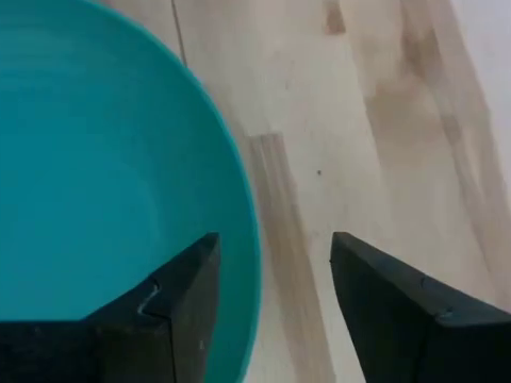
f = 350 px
The gap between the jaw tips and the teal plate near (x=80, y=173) is about 0.123 m.
